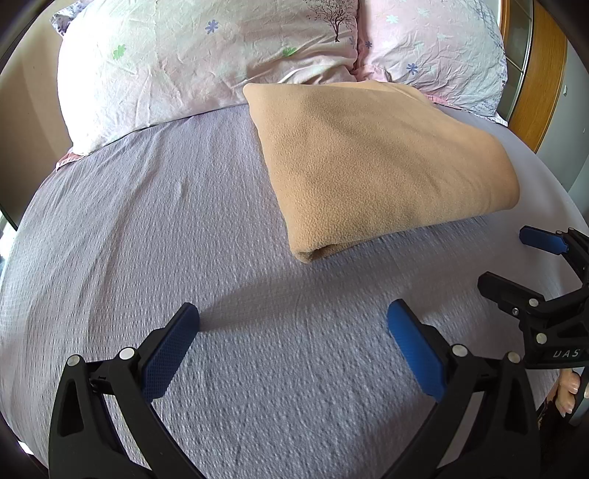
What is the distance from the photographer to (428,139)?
14.2cm

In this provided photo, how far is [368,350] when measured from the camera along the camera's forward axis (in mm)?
102

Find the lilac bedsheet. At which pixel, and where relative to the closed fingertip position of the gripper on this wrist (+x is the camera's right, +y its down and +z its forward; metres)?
[147,228], offset (-0.112, -0.044, 0.018)

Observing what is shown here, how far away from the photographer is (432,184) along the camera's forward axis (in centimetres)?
11.8

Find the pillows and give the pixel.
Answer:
(191, 55)

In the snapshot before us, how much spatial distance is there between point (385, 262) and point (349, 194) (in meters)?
0.051

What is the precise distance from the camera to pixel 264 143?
5.65 inches

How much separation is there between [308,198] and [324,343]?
0.240 ft

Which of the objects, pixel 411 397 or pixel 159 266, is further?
pixel 159 266

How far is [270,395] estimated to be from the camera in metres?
0.089

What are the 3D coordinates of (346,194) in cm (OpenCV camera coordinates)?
(2.7, -2.3, 11.2)

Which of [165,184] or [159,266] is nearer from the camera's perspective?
[159,266]

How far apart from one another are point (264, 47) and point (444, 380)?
35.6 cm

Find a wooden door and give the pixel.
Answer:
(541, 74)

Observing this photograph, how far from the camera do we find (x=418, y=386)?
0.287 ft

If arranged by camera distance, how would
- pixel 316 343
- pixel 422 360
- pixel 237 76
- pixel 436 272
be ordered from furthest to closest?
pixel 237 76, pixel 436 272, pixel 316 343, pixel 422 360

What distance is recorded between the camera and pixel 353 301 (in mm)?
119

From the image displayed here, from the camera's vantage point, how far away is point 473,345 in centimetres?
9.6

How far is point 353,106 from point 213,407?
0.721ft

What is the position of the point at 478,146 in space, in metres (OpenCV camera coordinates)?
(0.163, -0.082, 0.137)
